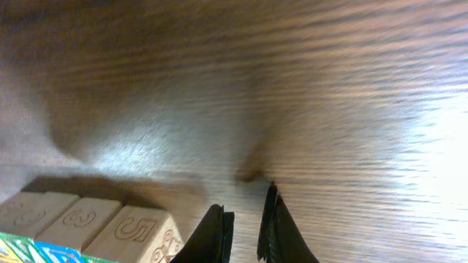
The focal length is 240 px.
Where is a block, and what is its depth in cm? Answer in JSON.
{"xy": [139, 238], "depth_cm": 10.9}
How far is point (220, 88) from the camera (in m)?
0.080
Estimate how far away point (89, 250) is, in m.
0.107
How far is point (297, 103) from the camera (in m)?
0.075
